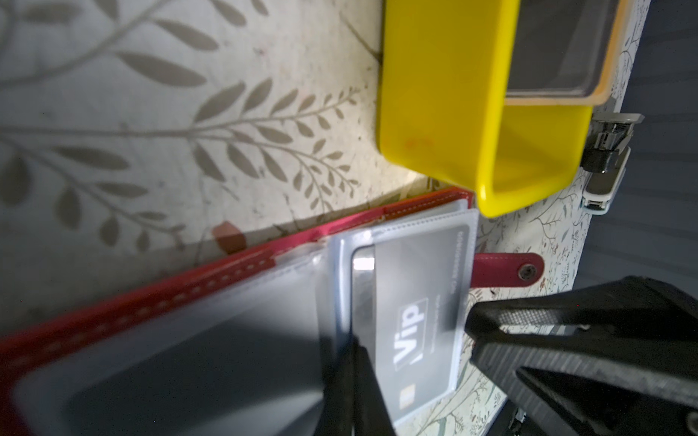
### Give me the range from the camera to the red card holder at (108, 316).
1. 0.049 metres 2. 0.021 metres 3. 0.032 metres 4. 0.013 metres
1.

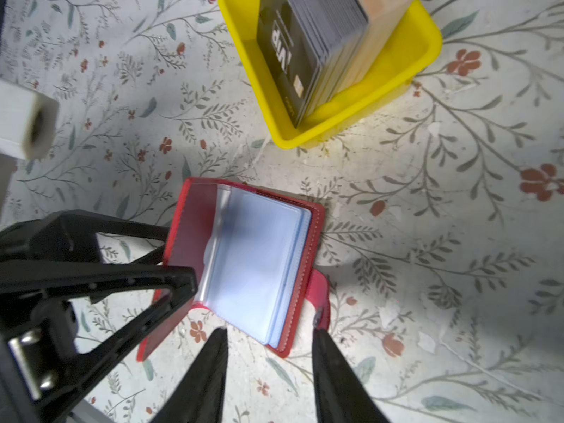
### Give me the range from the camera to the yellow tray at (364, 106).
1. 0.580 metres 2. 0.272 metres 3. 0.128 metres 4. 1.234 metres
3.

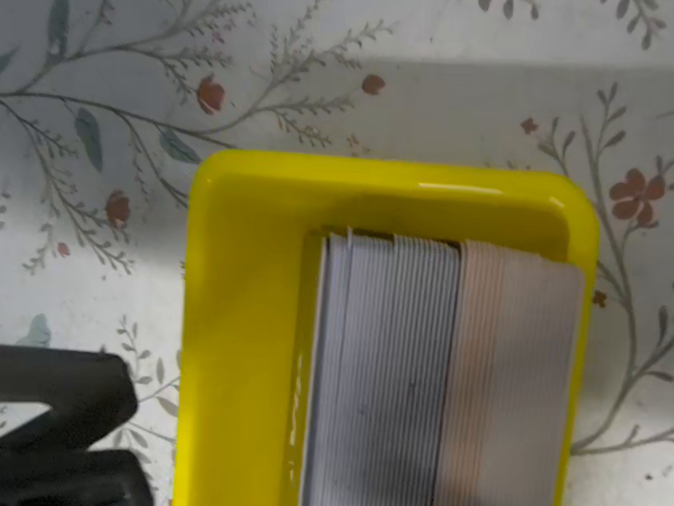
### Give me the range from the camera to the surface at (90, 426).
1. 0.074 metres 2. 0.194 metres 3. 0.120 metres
3.

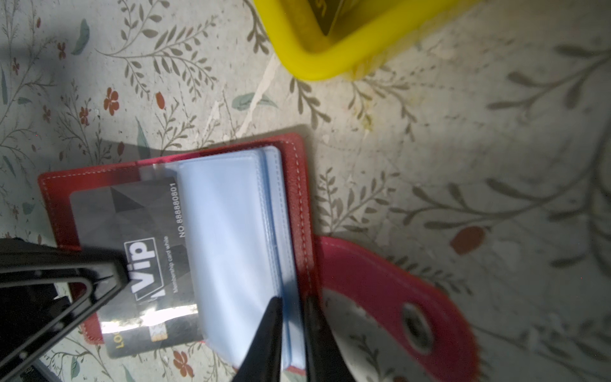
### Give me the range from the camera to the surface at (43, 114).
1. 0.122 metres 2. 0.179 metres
2.

